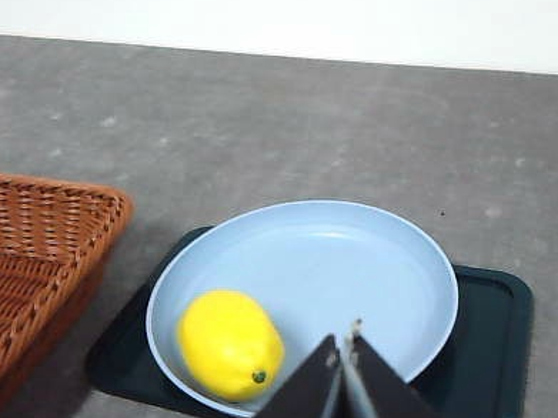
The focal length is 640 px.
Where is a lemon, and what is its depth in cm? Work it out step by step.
Position in the image: (231, 344)
Edge pixels: (201, 295), (258, 395)
Size in the image = sqrt((258 - 201)^2 + (395 - 295)^2) = 115 px
Real size: about 6.6 cm
Depth = focal length * real size / size in the image = 640 * 6.6 / 115 = 36.7 cm
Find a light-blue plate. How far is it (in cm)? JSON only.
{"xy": [326, 264], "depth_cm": 46.2}
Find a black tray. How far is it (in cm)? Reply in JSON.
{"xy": [471, 383], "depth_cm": 38.2}
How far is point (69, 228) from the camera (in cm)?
47.2
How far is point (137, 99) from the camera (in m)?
0.72
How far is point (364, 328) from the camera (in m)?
0.41
